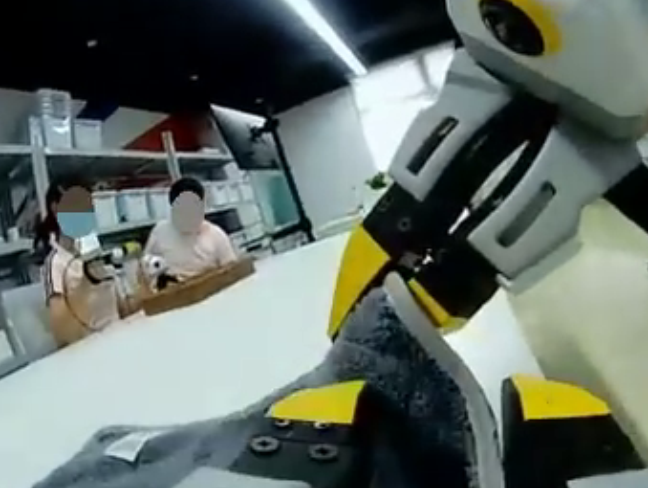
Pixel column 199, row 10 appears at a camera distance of 277.1 centimetres.
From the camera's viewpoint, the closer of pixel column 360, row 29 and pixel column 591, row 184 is pixel column 591, row 184.
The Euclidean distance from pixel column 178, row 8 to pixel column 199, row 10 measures 19.7 centimetres.
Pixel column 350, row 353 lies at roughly 13.6 centimetres from the camera.
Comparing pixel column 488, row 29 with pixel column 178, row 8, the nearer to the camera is pixel column 488, row 29.
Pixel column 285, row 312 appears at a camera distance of 54.0 centimetres.
